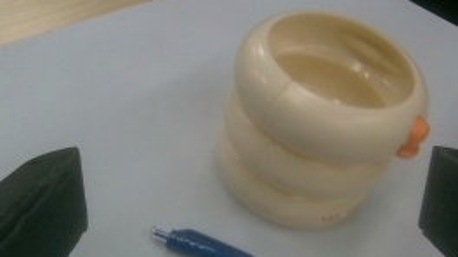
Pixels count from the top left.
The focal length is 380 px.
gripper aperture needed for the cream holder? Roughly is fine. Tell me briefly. Best guess: 0.10 metres.
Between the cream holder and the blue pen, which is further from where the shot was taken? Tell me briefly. the blue pen
